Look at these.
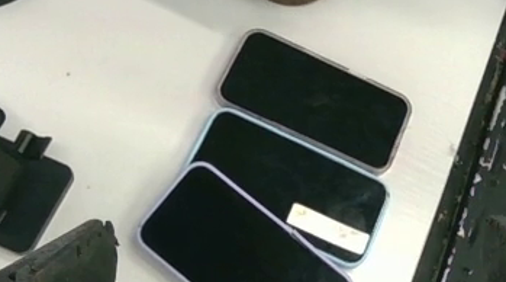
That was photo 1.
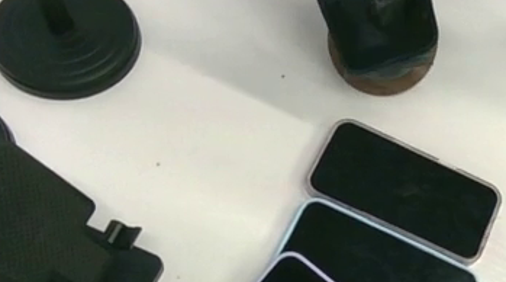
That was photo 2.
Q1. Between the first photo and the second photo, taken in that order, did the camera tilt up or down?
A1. Up

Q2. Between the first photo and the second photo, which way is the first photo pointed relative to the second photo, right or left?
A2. Right

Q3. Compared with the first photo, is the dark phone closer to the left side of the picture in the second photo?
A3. No

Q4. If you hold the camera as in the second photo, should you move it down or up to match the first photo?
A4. Down

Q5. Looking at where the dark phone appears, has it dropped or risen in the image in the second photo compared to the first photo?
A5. Dropped

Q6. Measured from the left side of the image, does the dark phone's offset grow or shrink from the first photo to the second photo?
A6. Grow

